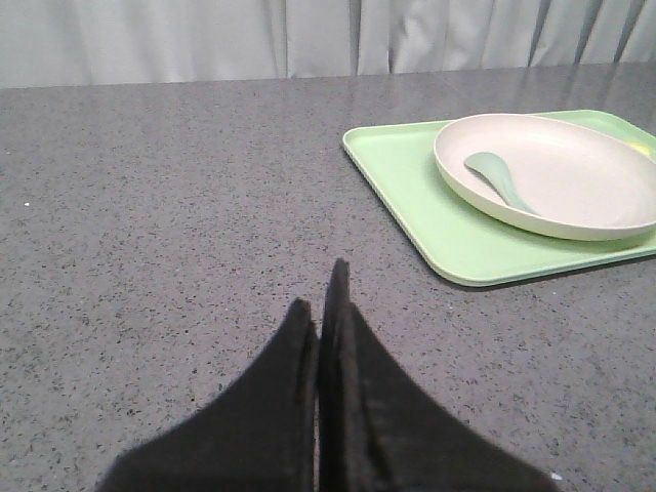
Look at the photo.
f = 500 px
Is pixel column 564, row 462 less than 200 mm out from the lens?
No.
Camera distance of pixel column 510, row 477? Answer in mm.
59 mm.
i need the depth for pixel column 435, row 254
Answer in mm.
404 mm.
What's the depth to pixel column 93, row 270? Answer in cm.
37.0 cm.
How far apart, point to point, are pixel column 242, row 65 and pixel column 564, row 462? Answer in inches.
24.0 in.
